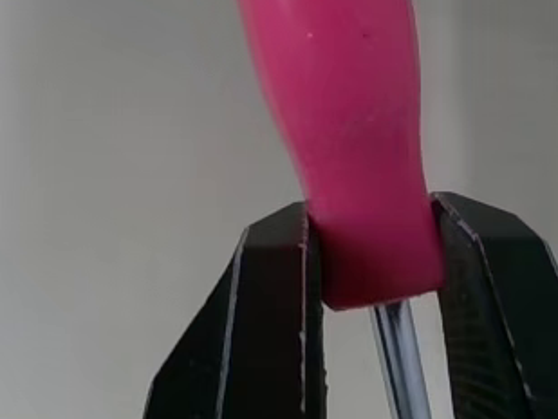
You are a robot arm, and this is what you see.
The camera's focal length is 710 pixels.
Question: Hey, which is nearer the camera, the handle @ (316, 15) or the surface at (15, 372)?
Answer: The handle @ (316, 15).

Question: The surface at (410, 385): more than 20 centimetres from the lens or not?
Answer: No.

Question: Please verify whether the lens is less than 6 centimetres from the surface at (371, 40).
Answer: No.

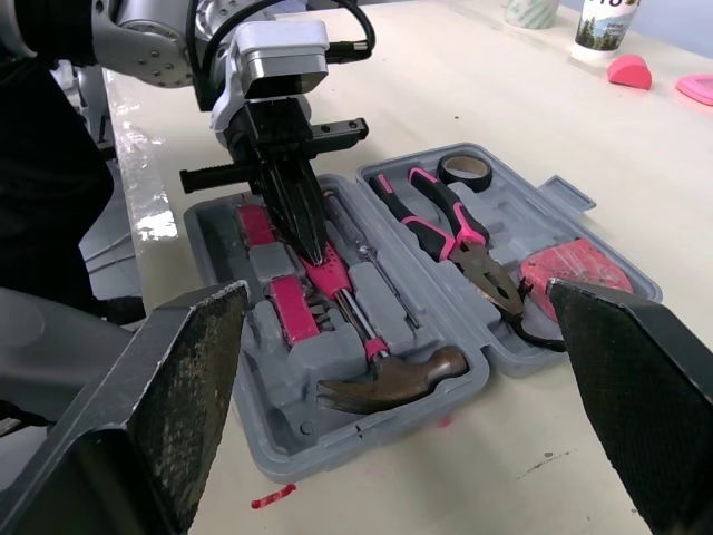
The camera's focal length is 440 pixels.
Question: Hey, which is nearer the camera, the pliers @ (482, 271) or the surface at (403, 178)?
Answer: The pliers @ (482, 271).

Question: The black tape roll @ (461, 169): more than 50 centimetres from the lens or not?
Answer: No.

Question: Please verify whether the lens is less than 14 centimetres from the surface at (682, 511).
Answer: Yes.

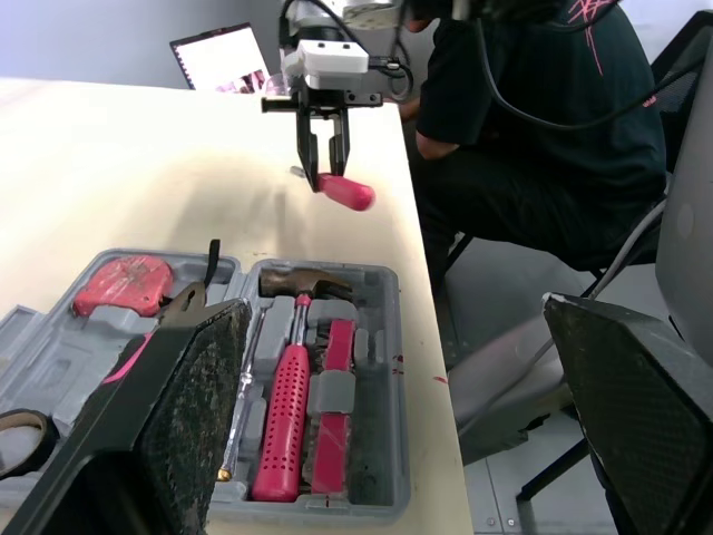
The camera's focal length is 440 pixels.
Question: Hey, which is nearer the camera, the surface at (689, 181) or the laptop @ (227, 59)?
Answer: The surface at (689, 181).

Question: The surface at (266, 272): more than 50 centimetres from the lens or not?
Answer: No.

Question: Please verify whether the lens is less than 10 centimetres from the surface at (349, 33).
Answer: No.

